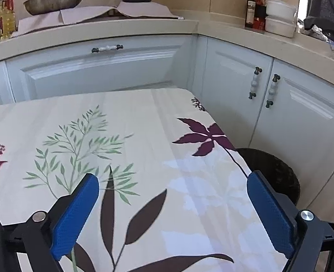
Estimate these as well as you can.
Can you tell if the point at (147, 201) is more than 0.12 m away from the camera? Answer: Yes
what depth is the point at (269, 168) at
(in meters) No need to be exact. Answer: I'd estimate 0.58 m.
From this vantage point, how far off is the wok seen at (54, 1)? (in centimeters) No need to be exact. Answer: Around 56 cm.
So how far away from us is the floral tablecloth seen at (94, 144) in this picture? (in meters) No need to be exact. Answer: The floral tablecloth seen at (94, 144) sits about 0.32 m away.
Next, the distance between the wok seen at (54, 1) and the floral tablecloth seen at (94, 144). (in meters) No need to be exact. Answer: I'd say 0.70 m.
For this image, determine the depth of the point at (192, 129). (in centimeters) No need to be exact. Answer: 37 cm or so.
